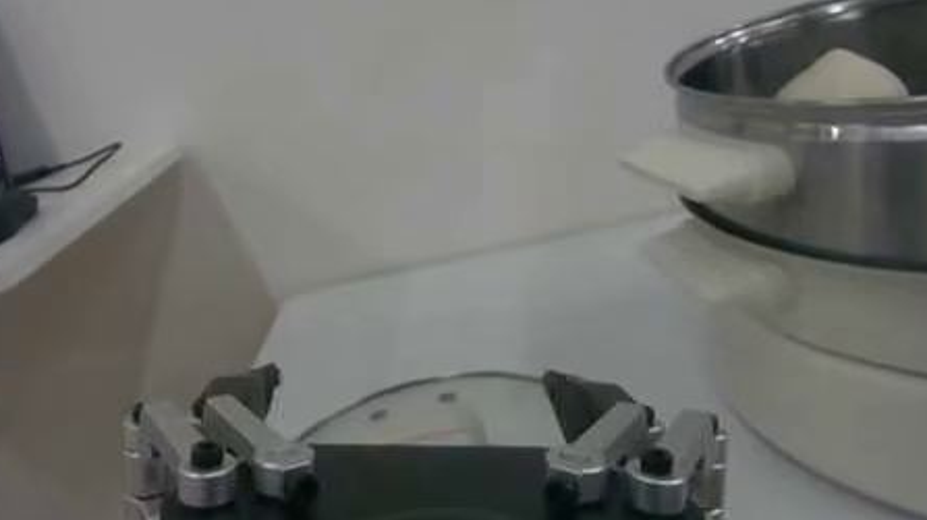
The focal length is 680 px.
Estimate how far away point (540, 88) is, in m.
0.706
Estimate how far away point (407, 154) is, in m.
0.745
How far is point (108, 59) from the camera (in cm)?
74.9
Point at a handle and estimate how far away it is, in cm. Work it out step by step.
Position in the image: (722, 170)
Endpoints: (630, 152), (793, 185)
Size in the image = √((793 − 630)² + (185 − 152)²) = 166 px
True size ≈ 8.3 cm
Depth = focal length × true size ÷ size in the image = 680 × 8.3 ÷ 166 = 34.0 cm
